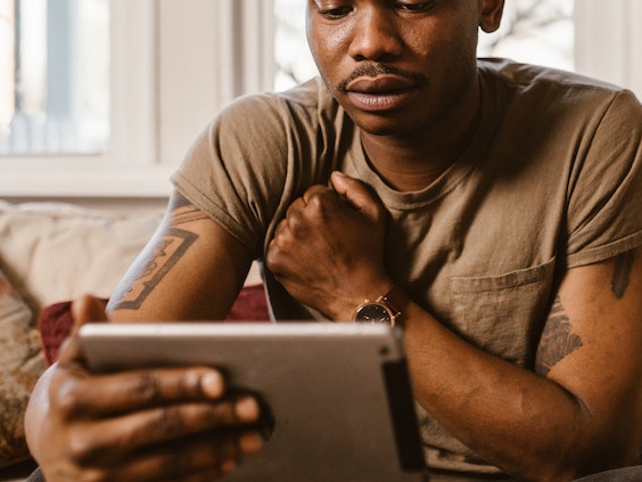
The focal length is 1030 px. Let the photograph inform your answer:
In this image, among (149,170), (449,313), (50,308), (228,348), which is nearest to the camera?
(228,348)

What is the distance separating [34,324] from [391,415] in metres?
1.10

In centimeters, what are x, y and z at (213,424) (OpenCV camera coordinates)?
(-9, 15, 88)

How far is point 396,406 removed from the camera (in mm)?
835

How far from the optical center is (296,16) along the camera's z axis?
2.28 metres

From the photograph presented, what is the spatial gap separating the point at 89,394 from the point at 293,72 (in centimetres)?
148

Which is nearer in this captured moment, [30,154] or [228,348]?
[228,348]

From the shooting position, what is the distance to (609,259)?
1.28 metres

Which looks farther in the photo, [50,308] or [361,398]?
[50,308]

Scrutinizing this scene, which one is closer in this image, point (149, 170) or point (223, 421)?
point (223, 421)

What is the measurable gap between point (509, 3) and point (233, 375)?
5.20 feet

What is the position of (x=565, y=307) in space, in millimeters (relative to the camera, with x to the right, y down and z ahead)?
(305, 82, 1281)

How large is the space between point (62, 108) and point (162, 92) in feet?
0.93

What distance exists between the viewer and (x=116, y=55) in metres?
2.32

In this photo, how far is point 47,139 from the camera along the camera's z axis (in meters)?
2.42

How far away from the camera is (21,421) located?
1.67 meters

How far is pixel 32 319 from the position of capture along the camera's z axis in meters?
1.79

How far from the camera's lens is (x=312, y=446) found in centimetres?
90

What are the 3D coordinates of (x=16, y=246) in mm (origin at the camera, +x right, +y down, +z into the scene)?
(-540, 7, 1896)

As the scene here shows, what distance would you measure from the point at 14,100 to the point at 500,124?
1422 millimetres

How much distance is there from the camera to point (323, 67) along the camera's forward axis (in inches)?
51.2

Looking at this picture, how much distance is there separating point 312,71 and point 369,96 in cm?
107

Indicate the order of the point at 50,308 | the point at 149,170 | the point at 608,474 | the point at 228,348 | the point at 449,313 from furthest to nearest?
the point at 149,170, the point at 50,308, the point at 449,313, the point at 608,474, the point at 228,348
